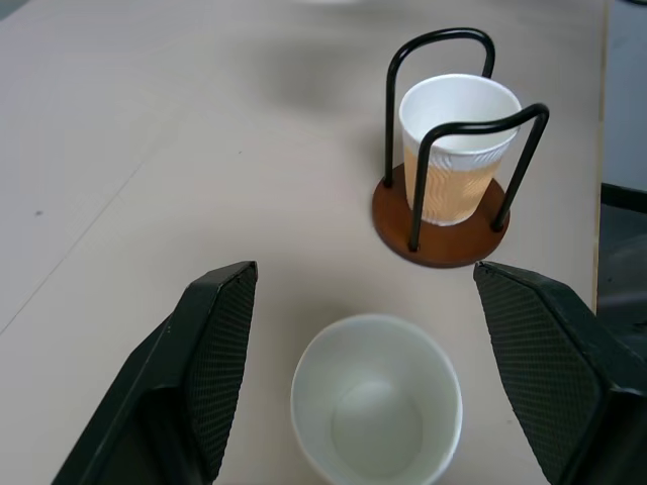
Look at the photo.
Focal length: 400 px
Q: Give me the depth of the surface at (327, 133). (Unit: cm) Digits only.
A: 38.3
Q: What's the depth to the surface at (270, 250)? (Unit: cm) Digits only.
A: 32.1
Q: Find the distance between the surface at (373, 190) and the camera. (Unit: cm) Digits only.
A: 34.1
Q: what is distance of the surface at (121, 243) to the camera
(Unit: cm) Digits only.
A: 34.5
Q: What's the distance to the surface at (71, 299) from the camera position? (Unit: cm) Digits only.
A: 32.1
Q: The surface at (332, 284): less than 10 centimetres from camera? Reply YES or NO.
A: NO
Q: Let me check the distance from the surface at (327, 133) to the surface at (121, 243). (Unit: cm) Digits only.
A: 21.1
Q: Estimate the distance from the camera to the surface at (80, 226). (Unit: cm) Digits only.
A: 36.0
